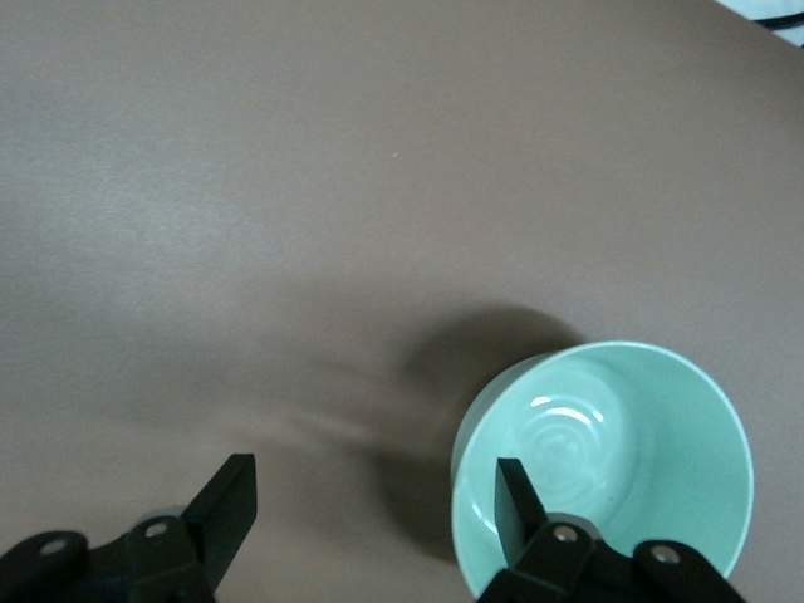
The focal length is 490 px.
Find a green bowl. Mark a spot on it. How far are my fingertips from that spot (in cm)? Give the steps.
Where the fingertips would meet: pixel (375, 491), depth ≈ 16.4 cm
Green bowl: pixel (630, 442), depth ≈ 22.5 cm
Forward = object depth − fingertip depth = 22.5 − 16.4 = 6.1 cm
Right of the fingertips ≈ 11.4 cm
Down from the fingertips ≈ 0.1 cm
Straight-line distance = √(forward² + right² + down²) = √(6.1² + 11.4² + 0.1²) = 12.9 cm
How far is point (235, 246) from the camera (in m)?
0.20
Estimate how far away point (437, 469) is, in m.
0.21
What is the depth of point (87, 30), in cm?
18.3
